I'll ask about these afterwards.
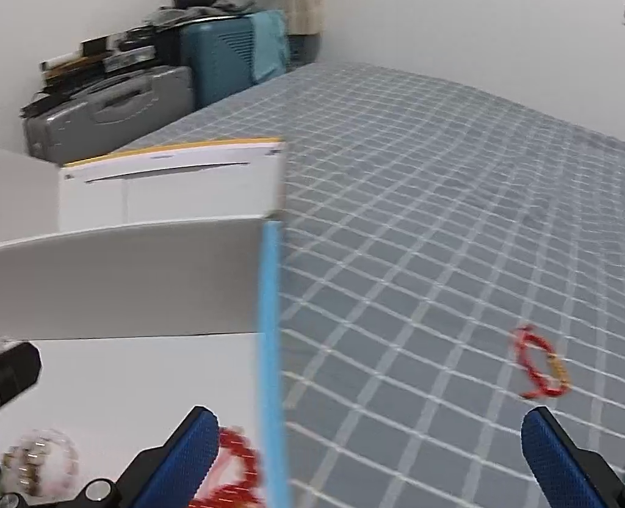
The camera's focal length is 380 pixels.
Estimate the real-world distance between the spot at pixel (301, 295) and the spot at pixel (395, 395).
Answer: I get 0.139 metres.
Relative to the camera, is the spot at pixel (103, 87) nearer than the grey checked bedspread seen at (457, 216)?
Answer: No.
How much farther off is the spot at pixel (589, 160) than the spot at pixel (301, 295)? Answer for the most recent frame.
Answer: Around 0.357 metres deeper.
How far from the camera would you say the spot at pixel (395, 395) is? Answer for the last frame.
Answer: Roughly 0.278 metres from the viewpoint.
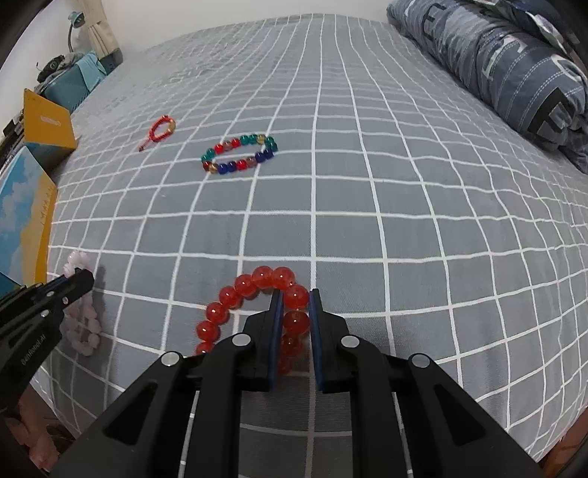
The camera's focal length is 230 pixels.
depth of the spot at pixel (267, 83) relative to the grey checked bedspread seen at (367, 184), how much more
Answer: It's 0.152 metres farther away.
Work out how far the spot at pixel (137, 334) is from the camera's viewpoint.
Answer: 0.127 metres from the camera.
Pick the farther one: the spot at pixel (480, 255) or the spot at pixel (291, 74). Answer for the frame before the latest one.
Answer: My answer is the spot at pixel (291, 74).
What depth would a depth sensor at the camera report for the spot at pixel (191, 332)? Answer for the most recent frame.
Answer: Around 0.130 metres.
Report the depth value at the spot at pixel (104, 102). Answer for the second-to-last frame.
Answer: I'd estimate 0.761 metres.
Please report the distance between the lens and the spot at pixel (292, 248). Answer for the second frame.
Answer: Somewhere near 0.157 metres.
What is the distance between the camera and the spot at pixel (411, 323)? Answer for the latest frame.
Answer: 0.126 metres, roughly.
